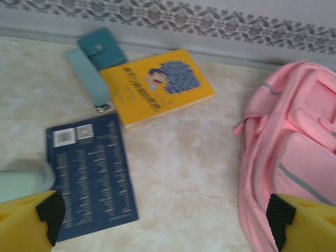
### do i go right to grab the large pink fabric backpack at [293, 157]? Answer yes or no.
yes

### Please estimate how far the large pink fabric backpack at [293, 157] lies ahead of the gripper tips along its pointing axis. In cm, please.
22.5 cm

